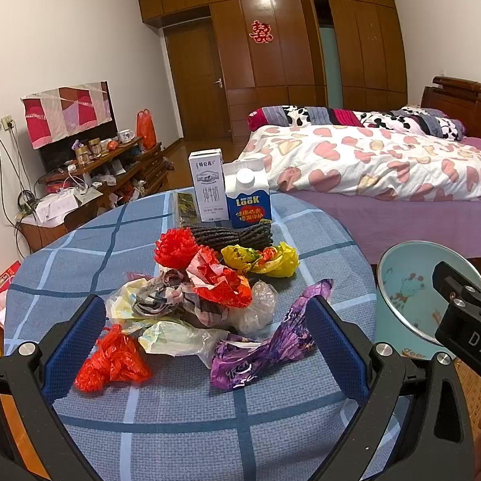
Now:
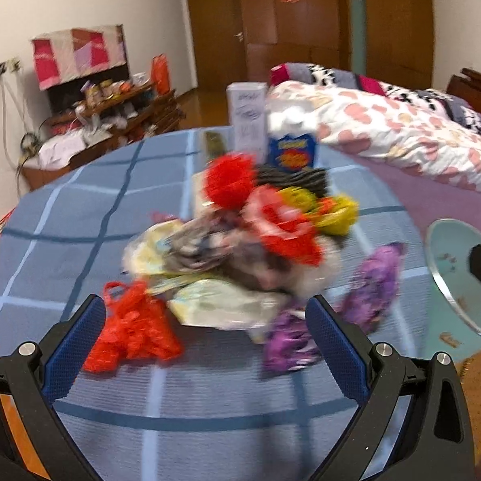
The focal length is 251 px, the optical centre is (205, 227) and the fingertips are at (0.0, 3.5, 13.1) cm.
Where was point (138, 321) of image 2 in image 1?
[117, 352]
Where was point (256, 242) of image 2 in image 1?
[193, 293]
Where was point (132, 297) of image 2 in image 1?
[112, 335]
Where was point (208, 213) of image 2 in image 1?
[164, 272]
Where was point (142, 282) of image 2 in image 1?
[119, 325]
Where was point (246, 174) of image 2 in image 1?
[186, 242]
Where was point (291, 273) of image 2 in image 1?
[224, 314]
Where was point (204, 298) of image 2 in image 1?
[162, 334]
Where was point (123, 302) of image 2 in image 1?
[106, 339]
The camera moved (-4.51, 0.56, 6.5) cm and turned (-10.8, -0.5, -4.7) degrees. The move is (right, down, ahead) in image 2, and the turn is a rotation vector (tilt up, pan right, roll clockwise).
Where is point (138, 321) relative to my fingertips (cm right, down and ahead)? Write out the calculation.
In image 1: (117, 352)
Lens distortion: too large to triangulate
Depth by eye ~ 17.3 cm
Right of the camera ~ -5.0 cm
Down from the camera ~ 7.0 cm
From the fingertips = (right, down, depth) - fingertips = (-5.0, 7.0, 17.3) - (0.0, 3.5, 13.1) = (-5.0, 3.5, 4.2) cm
If I closed now, would that point be between the fingertips? no
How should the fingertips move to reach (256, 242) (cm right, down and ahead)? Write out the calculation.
In image 1: (193, 293)
Lens distortion: small
Corrected for the turn = (193, 293) rotated by (10.8, 0.5, 4.7) degrees = (192, 243)
Parallax in x = 192 - 256 = -64 px
Pixels from centre = 192 - 205 = -13 px
Depth = (focal length * move right - pixels from centre * move ahead) / parallax = (251 * (-4.51) - (-13) * 6.5) / (-64) = (-1132.01 - (-84.5)) / (-64) = -1047.51 / (-64) = 16.4 cm
Right of the camera = (x - centre x) * depth / focal length = (256 - 205) * 16.4 / 251 = 3.3 cm
Down from the camera = (y - centre y) * depth / focal length = (242 - 227) * 16.4 / 251 = 1.0 cm
From the fingertips = (right, down, depth) - fingertips = (3.3, 1.0, 16.4) - (0.0, 3.5, 13.1) = (3.3, -2.5, 3.3) cm
If I closed now, would that point be between the fingertips? no
